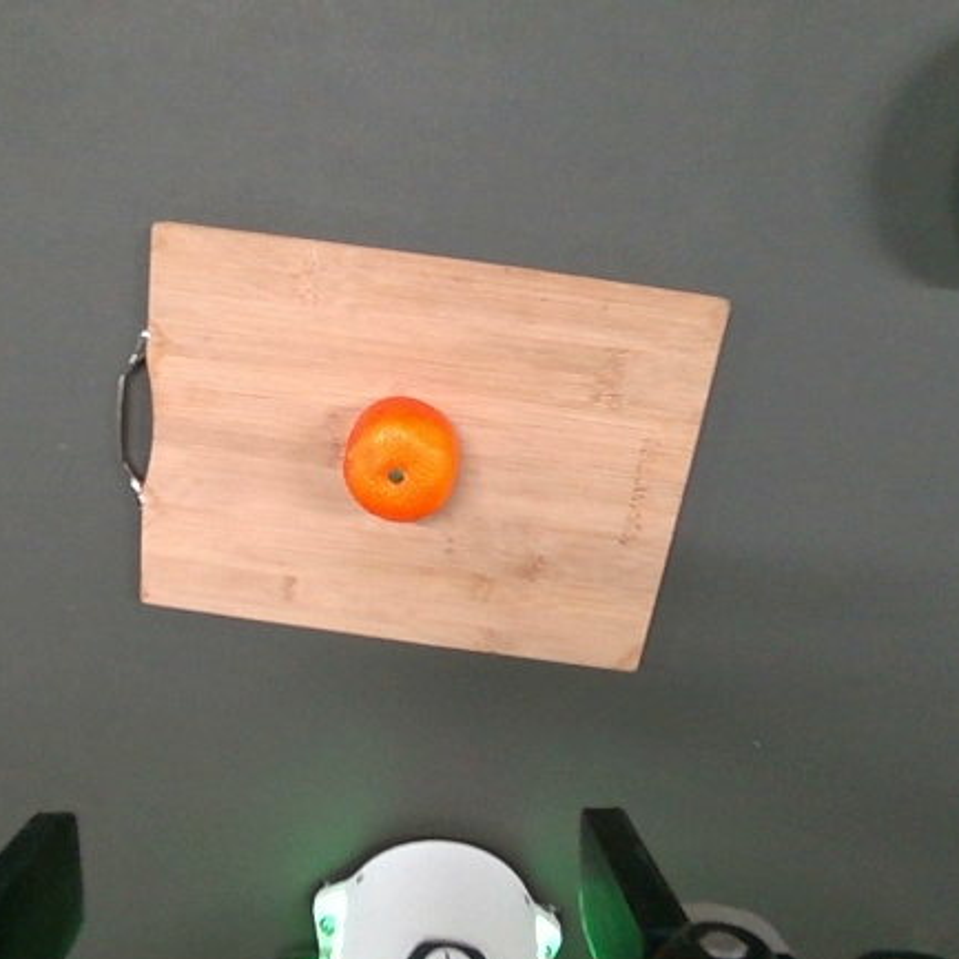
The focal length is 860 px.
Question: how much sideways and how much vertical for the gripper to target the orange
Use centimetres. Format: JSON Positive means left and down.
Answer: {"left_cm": -1.8, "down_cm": -7.9}

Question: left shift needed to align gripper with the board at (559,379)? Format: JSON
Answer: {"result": false}

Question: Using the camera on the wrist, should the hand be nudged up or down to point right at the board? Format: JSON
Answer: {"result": "up"}

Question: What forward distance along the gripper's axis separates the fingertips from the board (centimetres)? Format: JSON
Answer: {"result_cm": 34.7}

